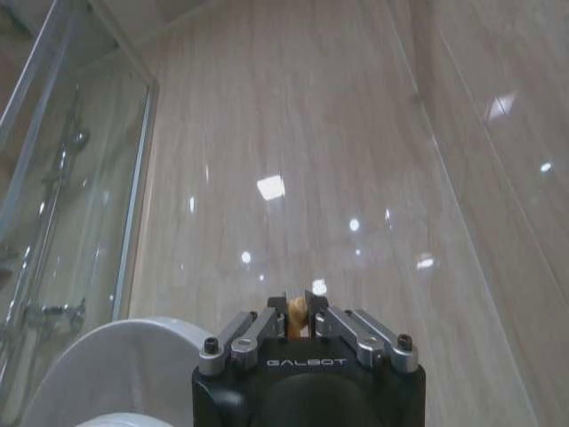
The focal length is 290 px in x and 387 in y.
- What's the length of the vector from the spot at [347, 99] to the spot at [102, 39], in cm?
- Around 98.5 cm
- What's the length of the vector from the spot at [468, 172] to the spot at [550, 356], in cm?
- Around 31.8 cm
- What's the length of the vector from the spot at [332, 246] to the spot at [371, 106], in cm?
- Around 40.6 cm
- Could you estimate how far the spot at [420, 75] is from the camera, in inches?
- Around 35.1 in
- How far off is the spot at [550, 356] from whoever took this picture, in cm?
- Around 50.3 cm
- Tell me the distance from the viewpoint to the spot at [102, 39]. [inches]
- Around 44.7 in
